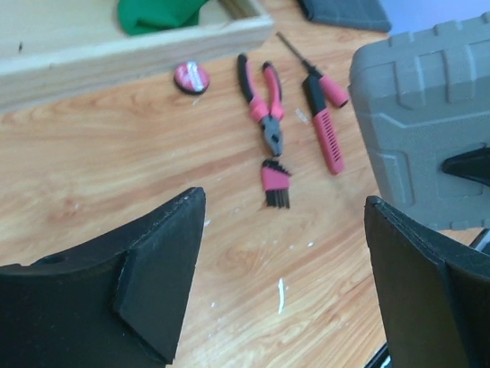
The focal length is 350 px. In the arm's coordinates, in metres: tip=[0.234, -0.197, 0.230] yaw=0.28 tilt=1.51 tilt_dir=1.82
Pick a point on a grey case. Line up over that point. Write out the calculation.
Grey case: pixel (444, 91)
Where the gripper would land: (168, 302)
Gap right in the image: about 0.079 m
Gap up in the image: about 0.071 m
Image right, in the arm's axes = (cos(yaw), sin(yaw)) = (cos(0.28), sin(0.28)) = (0.961, 0.276)
Image up, in the arm's axes = (-sin(yaw), cos(yaw)) = (-0.276, 0.961)
Move = gap right * image right + gap up * image up = 0.079 * (0.961, 0.276) + 0.071 * (-0.276, 0.961) = (0.056, 0.090) m
Goal = tip + move = (0.234, -0.197) + (0.056, 0.090) = (0.290, -0.107) m
Distance to move = sqrt(0.056^2 + 0.090^2) = 0.106 m
Lined up to begin with (within 0.02 m)? 0.106 >= 0.02, so no
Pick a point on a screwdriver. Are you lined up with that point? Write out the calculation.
Screwdriver: pixel (336, 94)
Where the gripper would land: (168, 302)
Gap right in the image: about 0.182 m
Gap up in the image: about 0.324 m
Image right, in the arm's axes = (cos(yaw), sin(yaw)) = (cos(0.28), sin(0.28)) = (0.961, 0.276)
Image up, in the arm's axes = (-sin(yaw), cos(yaw)) = (-0.276, 0.961)
Move = gap right * image right + gap up * image up = 0.182 * (0.961, 0.276) + 0.324 * (-0.276, 0.961) = (0.085, 0.362) m
Goal = tip + move = (0.234, -0.197) + (0.085, 0.362) = (0.319, 0.165) m
Distance to move = sqrt(0.085^2 + 0.362^2) = 0.372 m
Lined up (within 0.02 m)? 0.372 >= 0.02, so no
